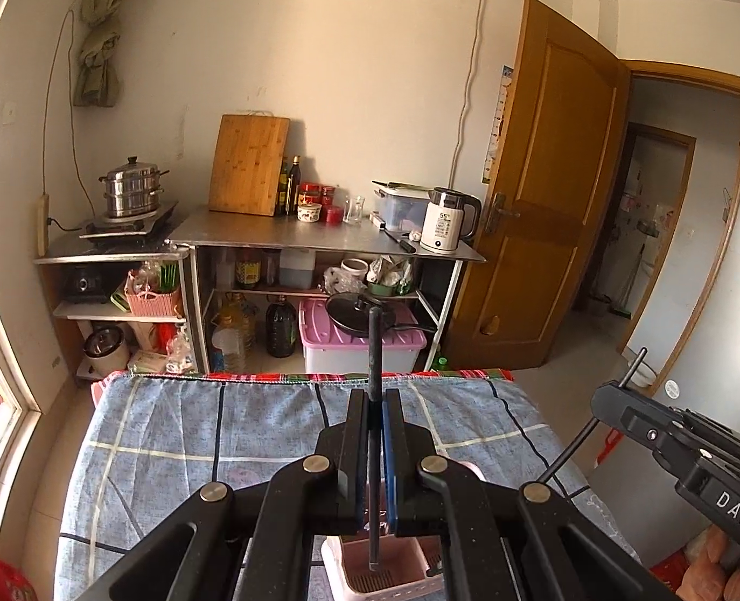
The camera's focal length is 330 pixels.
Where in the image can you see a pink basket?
(381, 591)
